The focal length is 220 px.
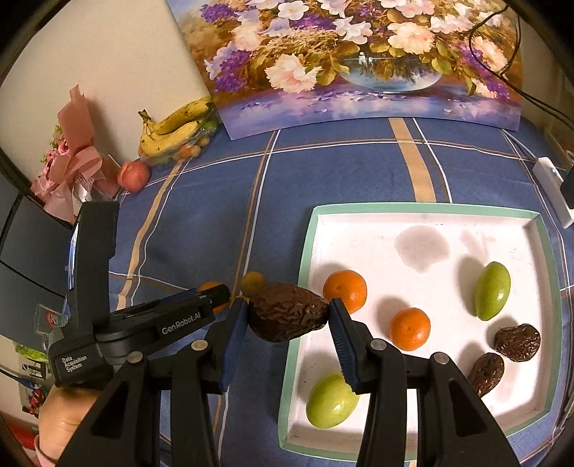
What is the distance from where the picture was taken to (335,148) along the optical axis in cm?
28.2

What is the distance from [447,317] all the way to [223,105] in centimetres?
44.2

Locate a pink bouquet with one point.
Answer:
[71, 161]

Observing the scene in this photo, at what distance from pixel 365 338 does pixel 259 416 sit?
6.42 inches

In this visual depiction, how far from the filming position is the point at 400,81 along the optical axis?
0.231 meters

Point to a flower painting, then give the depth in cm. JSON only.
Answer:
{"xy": [358, 64], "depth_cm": 23.0}

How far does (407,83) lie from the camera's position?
0.229 meters

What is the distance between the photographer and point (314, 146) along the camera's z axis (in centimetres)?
29.9

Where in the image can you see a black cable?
[503,76]

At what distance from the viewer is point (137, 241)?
0.338m

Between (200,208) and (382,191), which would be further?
(200,208)

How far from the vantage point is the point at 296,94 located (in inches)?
11.50

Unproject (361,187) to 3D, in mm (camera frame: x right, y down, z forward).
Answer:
(87, -68, 237)

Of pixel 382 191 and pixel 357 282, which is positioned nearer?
pixel 357 282

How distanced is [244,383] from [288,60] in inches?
16.72

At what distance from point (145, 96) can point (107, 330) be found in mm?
547

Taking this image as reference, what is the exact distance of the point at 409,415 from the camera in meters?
0.125

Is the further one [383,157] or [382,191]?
[383,157]

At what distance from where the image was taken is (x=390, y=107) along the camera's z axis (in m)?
0.271

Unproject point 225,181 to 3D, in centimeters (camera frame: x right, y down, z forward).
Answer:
(-9.4, -10.0, 32.2)
